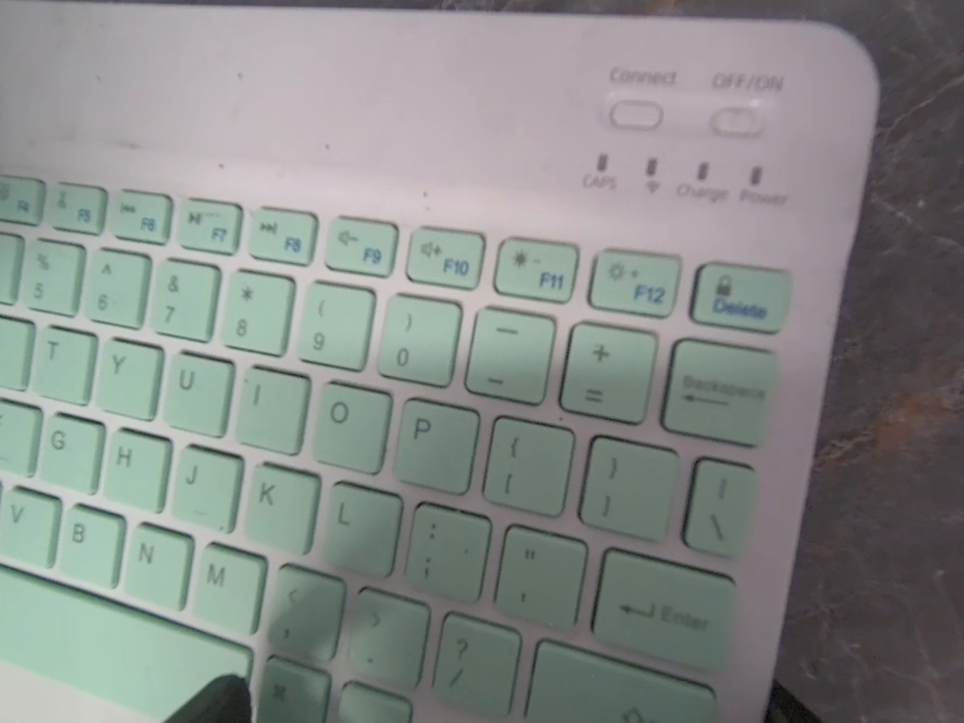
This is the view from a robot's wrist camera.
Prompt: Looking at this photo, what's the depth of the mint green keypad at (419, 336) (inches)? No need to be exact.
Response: 4 inches

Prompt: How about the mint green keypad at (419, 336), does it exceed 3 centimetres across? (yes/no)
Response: no

